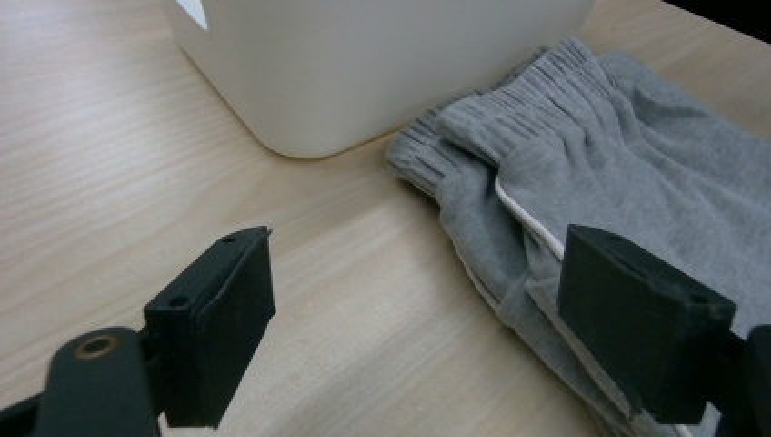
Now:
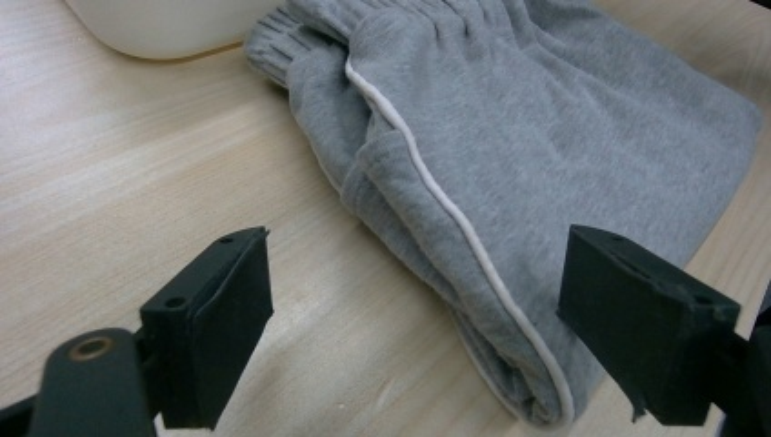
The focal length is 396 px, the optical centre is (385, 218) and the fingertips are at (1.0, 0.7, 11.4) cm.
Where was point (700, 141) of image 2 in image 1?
out of view
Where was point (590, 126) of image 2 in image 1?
[708, 232]
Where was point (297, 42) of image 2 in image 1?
[441, 156]
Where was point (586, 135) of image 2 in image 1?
[706, 241]
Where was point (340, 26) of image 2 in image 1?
[490, 151]
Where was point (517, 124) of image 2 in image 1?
[639, 232]
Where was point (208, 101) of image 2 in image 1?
[352, 198]
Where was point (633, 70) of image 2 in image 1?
[743, 168]
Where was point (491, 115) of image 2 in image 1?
[614, 223]
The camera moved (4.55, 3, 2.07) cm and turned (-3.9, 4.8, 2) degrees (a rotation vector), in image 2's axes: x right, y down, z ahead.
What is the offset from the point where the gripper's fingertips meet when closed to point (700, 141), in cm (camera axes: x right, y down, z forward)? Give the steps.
Match in image 1: out of view, so can't triangulate
Depth by eye ≈ 18.6 cm
Right of the camera ≈ 15.0 cm
Down from the camera ≈ -3.7 cm
Offset = (right, down, depth) − fingertips = (15.0, -3.7, 18.6) − (1.0, 0.7, 11.4) = (14.0, -4.4, 7.2) cm
Between the fingers? no
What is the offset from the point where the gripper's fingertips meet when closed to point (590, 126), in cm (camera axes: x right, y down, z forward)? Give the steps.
Match in image 1: (708, 232)
Lens distortion: small
Without the rotation = (708, 232) rotated by (3.9, -4.8, -2) degrees = (656, 195)
Parallax in y = 195 − 126 = 69 px
Pixels from centre = 195 − 218 = -23 px
Depth = (focal length × move down − pixels from centre × move ahead) / parallax = (396 × 3 − (-23) × 2.07) / 69 = (1188 − (-47.61)) / 69 = 1235.61 / 69 = 17.9 cm
Right of the camera = (x − centre x) × depth / focal length = (590 − 385) × 17.9 / 396 = 9.3 cm
Down from the camera = (y − centre y) × depth / focal length = (126 − 218) × 17.9 / 396 = -4.2 cm
Offset = (right, down, depth) − fingertips = (9.3, -4.2, 17.9) − (1.0, 0.7, 11.4) = (8.3, -4.9, 6.5) cm
Between the fingers? no
